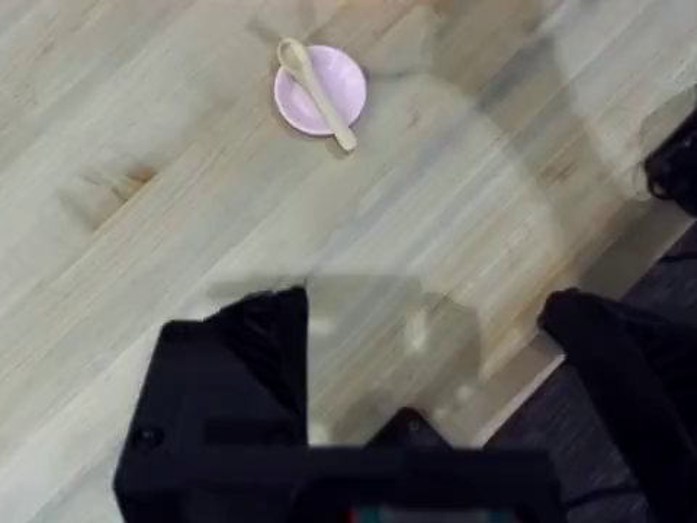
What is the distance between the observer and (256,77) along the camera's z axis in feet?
1.505

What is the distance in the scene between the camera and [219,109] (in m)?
0.452

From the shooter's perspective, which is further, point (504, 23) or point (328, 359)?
point (504, 23)

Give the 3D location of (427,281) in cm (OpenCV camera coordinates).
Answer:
(6.7, 1.7, 46.1)

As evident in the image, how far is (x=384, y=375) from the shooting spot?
449 mm

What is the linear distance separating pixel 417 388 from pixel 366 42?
305mm

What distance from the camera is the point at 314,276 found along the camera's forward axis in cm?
44.9

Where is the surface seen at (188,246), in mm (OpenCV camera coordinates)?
(-136, -13, 438)

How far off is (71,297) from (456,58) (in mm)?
392

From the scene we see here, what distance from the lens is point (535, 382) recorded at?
465 mm

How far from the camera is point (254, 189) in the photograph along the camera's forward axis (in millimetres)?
449

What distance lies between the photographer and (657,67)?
50.7cm

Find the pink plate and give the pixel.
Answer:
(343,84)

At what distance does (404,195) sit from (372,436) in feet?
0.678

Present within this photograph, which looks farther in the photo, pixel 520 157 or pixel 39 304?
pixel 520 157

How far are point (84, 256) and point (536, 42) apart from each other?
440 mm

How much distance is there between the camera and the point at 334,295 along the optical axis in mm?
450
